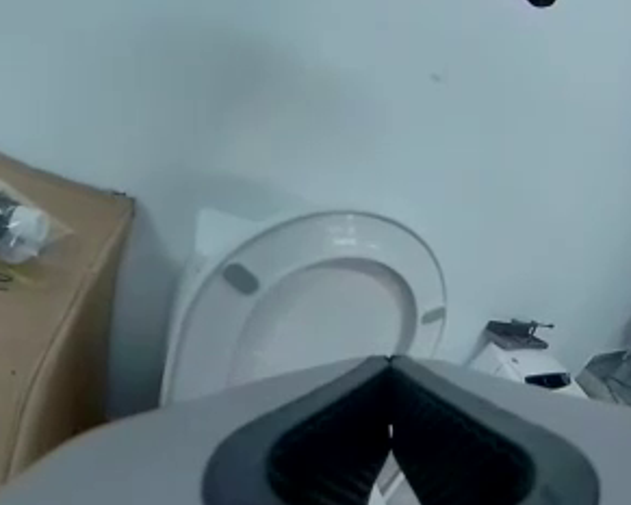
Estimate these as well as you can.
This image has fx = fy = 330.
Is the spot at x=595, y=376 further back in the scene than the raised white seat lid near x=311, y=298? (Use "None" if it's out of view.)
yes
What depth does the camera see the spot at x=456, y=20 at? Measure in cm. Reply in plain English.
45.1 cm from the camera.
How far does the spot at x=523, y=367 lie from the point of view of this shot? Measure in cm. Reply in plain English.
I'd estimate 79.3 cm.
